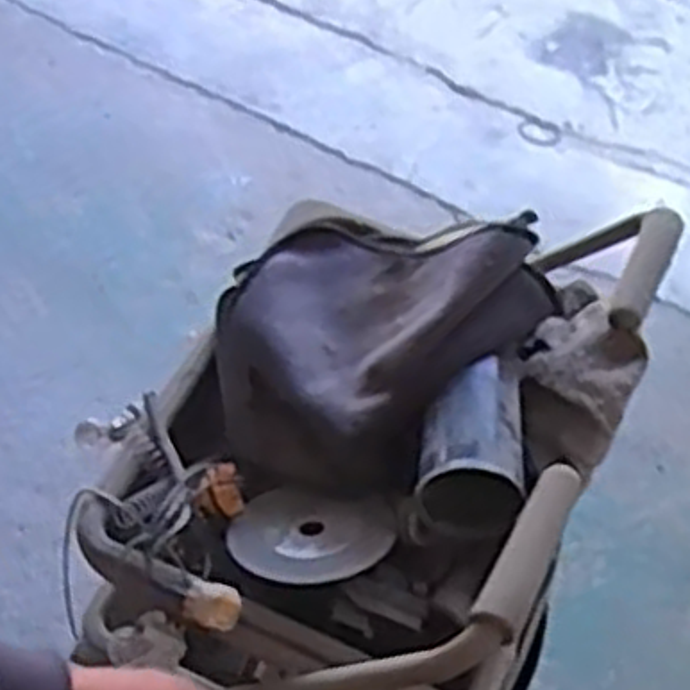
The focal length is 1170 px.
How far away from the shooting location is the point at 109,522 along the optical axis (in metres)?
0.719

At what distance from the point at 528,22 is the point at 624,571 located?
140.5cm

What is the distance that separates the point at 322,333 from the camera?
0.789 meters

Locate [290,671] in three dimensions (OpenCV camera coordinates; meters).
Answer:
(-0.032, 0.191, 0.689)

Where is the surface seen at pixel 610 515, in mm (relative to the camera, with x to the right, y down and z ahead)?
(374, 242, 1697)

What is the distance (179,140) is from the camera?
2.184 m

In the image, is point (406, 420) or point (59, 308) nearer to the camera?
point (406, 420)

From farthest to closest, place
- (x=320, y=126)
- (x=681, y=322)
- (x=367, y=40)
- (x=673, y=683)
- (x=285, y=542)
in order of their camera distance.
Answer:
(x=367, y=40), (x=320, y=126), (x=681, y=322), (x=673, y=683), (x=285, y=542)

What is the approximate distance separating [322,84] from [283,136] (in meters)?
0.176

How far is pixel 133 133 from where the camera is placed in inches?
85.96

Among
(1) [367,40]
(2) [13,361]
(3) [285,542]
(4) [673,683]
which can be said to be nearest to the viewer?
(3) [285,542]

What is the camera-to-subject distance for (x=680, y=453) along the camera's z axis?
182.0 centimetres

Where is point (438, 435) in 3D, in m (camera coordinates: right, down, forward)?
(0.056, 0.054, 0.711)

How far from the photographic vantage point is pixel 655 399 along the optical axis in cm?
188.6

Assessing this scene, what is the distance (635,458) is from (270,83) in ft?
3.412

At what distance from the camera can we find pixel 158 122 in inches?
86.95

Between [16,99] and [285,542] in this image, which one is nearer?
[285,542]

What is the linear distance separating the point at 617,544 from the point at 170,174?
1015 millimetres

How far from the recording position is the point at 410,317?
2.544ft

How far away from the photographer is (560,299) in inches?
34.13

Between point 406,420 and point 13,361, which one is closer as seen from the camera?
point 406,420

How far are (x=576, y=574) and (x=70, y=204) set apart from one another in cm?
105.7

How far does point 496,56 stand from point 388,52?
0.227 meters
